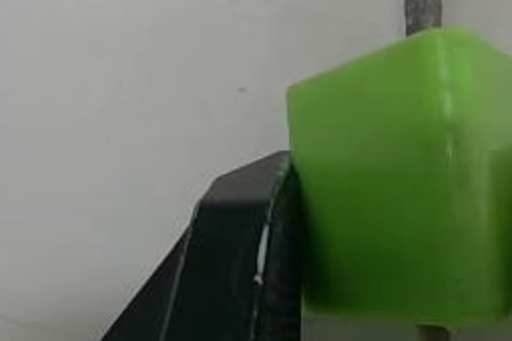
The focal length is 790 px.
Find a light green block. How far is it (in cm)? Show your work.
Position in the image: (422, 175)
Opposite edges: (405, 39), (434, 325)
Apparent size = sqrt((434 - 405)^2 + (325 - 39)^2) = 287 px
Real size ≈ 3.0 cm
Distance = focal length * real size / apparent size = 790 * 3.0 / 287 = 8.3 cm
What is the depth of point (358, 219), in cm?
8.7
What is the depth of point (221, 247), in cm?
7.2
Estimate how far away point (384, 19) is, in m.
0.111
